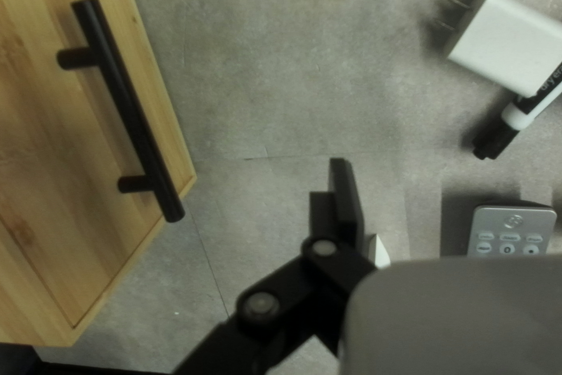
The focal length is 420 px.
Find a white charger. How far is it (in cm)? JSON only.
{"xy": [510, 42], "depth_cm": 21.9}
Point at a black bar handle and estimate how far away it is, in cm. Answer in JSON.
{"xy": [101, 54], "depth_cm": 20.2}
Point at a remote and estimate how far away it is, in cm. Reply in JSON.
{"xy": [513, 228], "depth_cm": 27.3}
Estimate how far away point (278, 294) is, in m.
0.105
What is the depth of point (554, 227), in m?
0.147
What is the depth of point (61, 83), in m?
0.210
